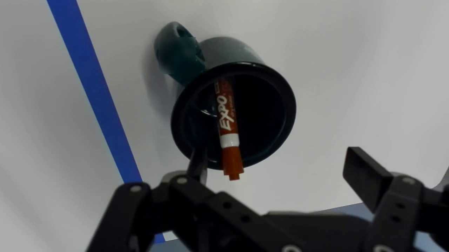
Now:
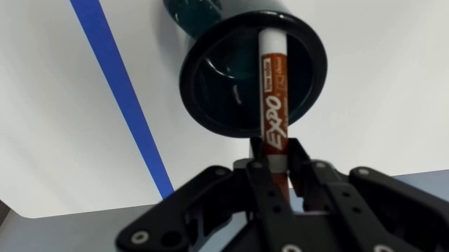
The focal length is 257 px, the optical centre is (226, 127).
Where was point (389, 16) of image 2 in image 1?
[344, 59]
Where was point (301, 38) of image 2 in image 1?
[271, 82]
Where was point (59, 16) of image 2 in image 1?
[58, 70]
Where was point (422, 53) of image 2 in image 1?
[376, 87]
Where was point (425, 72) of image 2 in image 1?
[382, 104]
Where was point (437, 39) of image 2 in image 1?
[387, 76]
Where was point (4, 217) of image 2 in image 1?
out of view
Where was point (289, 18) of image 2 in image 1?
[260, 66]
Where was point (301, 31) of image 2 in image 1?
[272, 76]
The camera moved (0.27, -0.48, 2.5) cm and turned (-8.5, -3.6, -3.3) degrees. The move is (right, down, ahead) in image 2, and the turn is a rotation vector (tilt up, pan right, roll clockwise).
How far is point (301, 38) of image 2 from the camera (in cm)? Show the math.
Match in image 1: (271, 82)
Lens distortion: small
Without the rotation = (271, 82) rotated by (8.5, 3.6, 3.3) degrees = (294, 44)
Shift in x = 294 − 301 = -7 px, too small to triangulate
Depth ≈ 16.1 cm
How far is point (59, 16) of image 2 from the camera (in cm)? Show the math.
Match in image 1: (58, 70)
Lens distortion: small
Without the rotation = (58, 70) rotated by (8.5, 3.6, 3.3) degrees = (78, 22)
Shift in x = 78 − 59 = 19 px
Pixels from centre = 78 − 226 = -148 px
Depth = (focal length × move right − pixels from centre × move ahead) / shift = (257 × 0.27 − (-148) × 2.5) / 19 = (69.39 − (-370)) / 19 = 439.39 / 19 = 23.1 cm
